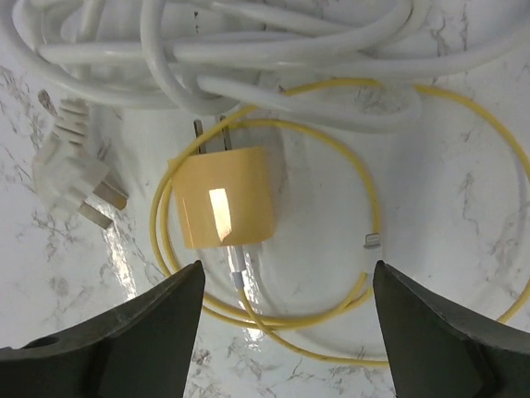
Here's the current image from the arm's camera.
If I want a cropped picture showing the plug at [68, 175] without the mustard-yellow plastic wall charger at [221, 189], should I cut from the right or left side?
right
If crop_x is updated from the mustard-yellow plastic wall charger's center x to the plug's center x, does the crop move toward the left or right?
left
